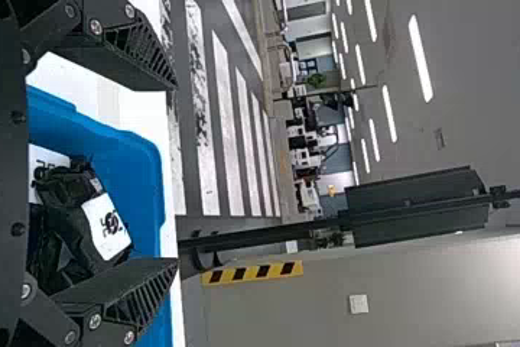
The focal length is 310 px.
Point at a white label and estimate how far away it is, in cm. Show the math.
Pixel: (109, 229)
Opposite edges: (91, 199), (118, 252)
Apparent span = √((118 - 91)² + (252 - 199)²) = 59 px
True span ≈ 6.6 cm
Distance from the camera = focal length × true span / apparent span = 310 × 6.6 / 59 = 34.7 cm
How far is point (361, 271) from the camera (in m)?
2.29
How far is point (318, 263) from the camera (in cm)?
234.6
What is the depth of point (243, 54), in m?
5.31
